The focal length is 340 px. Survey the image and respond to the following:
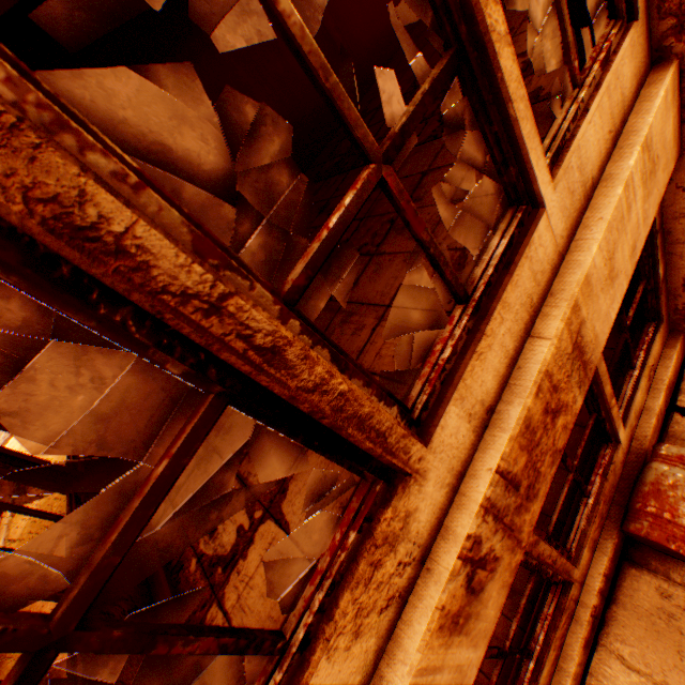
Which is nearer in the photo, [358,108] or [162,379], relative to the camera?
[162,379]

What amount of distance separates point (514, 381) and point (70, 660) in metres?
2.64

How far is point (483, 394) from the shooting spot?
1.53m

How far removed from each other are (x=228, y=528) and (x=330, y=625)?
1463mm

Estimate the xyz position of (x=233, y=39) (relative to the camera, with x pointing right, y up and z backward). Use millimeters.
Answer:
(-2391, 6679, -7539)

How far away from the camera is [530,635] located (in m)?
2.98

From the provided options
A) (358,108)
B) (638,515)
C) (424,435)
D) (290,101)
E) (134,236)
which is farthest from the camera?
(290,101)

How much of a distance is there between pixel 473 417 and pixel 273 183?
738 centimetres

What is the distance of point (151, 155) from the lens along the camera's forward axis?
8.70 meters

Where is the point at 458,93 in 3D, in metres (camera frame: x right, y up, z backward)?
(0.47, 1.00, -1.38)

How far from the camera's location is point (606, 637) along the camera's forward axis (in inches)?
129

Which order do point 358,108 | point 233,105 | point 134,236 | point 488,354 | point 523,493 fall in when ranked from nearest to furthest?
point 134,236
point 488,354
point 523,493
point 358,108
point 233,105

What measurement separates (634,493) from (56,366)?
9.37 m

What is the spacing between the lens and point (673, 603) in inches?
124

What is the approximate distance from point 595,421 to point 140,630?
3.55m

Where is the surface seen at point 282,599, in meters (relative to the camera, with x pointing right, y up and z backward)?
(-0.32, -1.37, -1.82)

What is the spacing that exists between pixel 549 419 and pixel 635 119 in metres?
1.93

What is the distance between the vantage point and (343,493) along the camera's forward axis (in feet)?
6.42

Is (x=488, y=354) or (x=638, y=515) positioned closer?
(x=488, y=354)

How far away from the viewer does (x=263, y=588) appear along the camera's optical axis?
1.93 m

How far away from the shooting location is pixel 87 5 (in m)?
2.63

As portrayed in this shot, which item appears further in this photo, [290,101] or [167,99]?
[290,101]

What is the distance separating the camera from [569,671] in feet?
10.1
